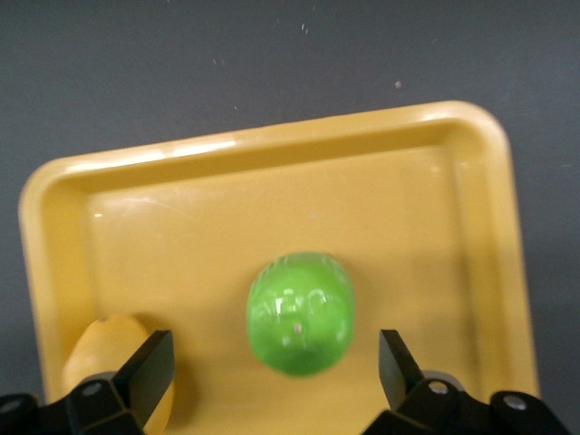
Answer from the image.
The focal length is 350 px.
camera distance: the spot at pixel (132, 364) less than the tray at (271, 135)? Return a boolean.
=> True
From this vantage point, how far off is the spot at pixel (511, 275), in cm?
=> 23.3cm
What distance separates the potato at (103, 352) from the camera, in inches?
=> 8.5in
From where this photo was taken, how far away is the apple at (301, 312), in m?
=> 0.198m
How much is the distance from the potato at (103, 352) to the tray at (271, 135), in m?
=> 0.176m
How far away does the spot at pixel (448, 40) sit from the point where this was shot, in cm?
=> 25.7cm
